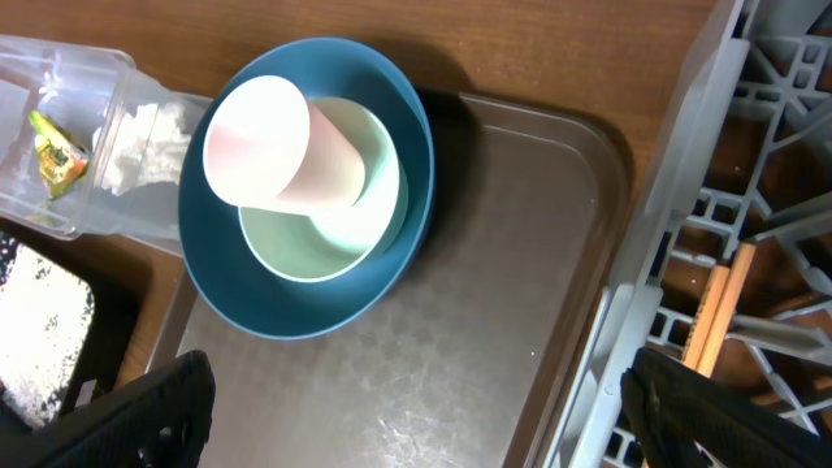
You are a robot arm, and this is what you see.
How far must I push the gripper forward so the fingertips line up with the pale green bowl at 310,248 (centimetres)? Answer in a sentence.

The axial distance from the jaws to the pale green bowl at 310,248 is 19.6 centimetres.

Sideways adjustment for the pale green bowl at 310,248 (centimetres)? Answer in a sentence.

The arm's lateral step to align the jaws with the pale green bowl at 310,248 is 7.4 centimetres to the left.

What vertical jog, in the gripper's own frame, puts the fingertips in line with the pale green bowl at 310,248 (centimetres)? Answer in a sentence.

In the tool frame, the vertical correction needed to align with the pale green bowl at 310,248 is 6.5 centimetres down.

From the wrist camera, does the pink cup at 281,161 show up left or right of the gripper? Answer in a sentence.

The lateral correction needed for the pink cup at 281,161 is to the left.

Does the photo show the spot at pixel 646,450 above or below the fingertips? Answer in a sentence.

The spot at pixel 646,450 appears below the fingertips in the photo.

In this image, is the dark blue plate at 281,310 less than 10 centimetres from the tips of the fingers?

no

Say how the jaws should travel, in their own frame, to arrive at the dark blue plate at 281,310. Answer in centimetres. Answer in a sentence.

In the end effector's own frame, reaching the dark blue plate at 281,310 takes a move of 9.2 centimetres to the left, 10.0 centimetres down and 17.2 centimetres forward.

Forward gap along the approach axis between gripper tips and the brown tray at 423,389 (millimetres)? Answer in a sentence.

The gripper's remaining advance to be level with the brown tray at 423,389 is 135 millimetres.

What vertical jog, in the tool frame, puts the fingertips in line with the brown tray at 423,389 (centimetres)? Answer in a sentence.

The up/down move of the end effector in its own frame that lines it up with the brown tray at 423,389 is 13.5 centimetres down.

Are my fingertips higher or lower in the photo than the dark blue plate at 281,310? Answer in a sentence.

In the photo, the fingertips appear lower than the dark blue plate at 281,310.

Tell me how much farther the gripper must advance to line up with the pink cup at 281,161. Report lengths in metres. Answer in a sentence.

Along the tool axis, the pink cup at 281,161 sits beyond the tool tip by 0.151 metres.

